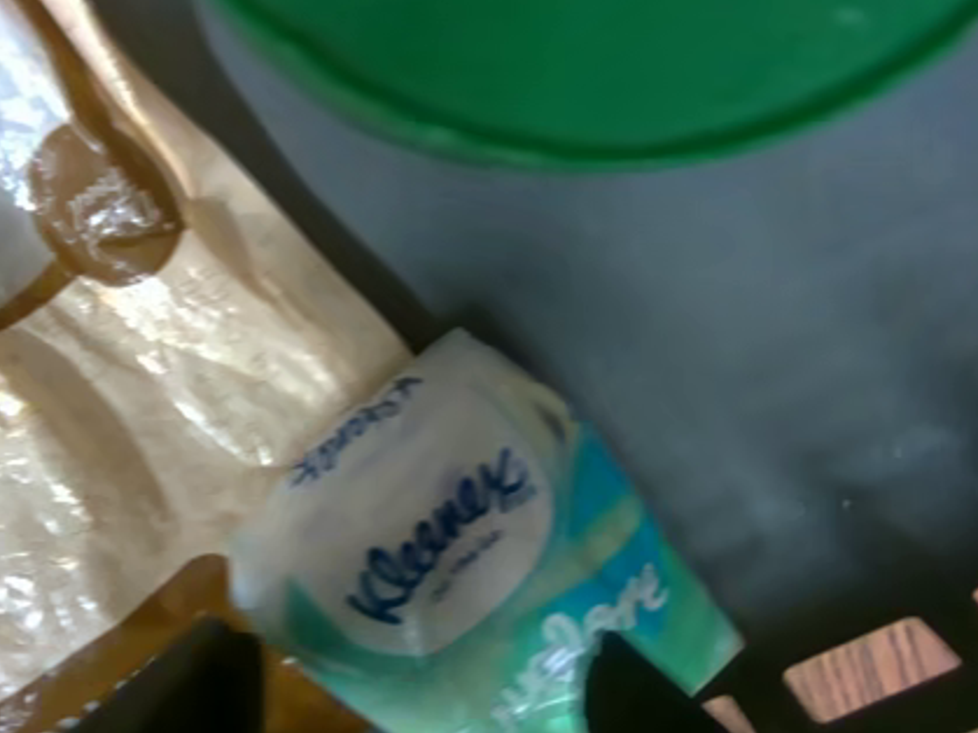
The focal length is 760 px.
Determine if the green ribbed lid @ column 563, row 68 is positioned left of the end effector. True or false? False
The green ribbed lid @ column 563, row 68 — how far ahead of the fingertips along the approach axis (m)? Around 0.063 m
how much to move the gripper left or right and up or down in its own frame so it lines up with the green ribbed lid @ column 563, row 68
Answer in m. Right 0.024 m, up 0.066 m
